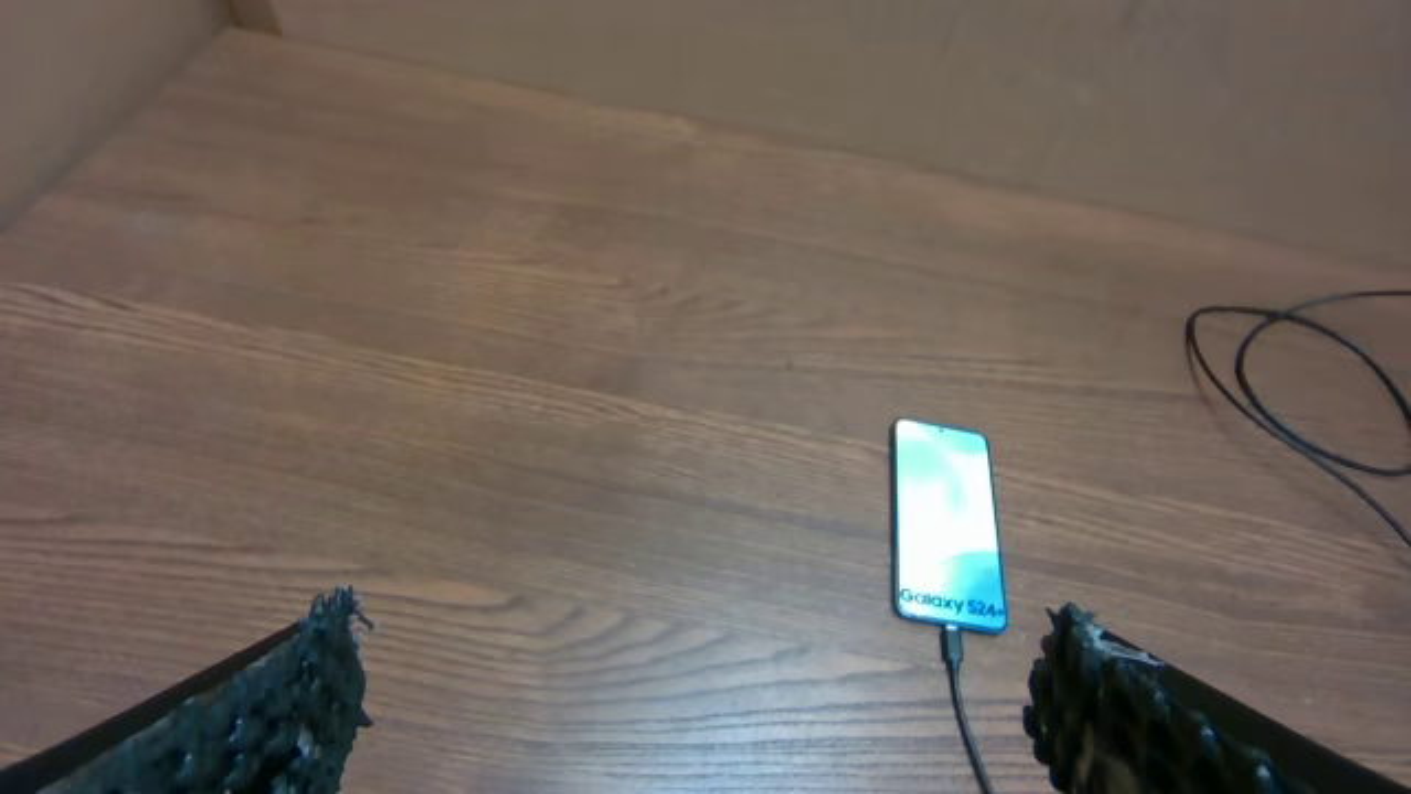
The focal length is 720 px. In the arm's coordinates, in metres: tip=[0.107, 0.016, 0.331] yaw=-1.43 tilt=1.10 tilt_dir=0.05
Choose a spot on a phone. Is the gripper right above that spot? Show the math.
Phone: pixel (949, 561)
Going straight down, the gripper lands: below the picture
Offset right in the picture: about 0.226 m
Offset up in the picture: about 0.171 m
Picture right, in the arm's axes = (cos(yaw), sin(yaw)) = (cos(-1.43), sin(-1.43)) = (0.140, -0.990)
Picture up, in the arm's axes = (-sin(yaw), cos(yaw)) = (0.990, 0.140)
Move = offset right * picture right + offset up * picture up = 0.226 * (0.140, -0.990) + 0.171 * (0.990, 0.140) = (0.201, -0.200) m
Goal = tip + move = (0.107, 0.016) + (0.201, -0.200) = (0.308, -0.184) m
Distance to move = sqrt(0.201^2 + (-0.200)^2) = 0.284 m
Lined up (within 0.02 m)? 0.284 >= 0.02, so no
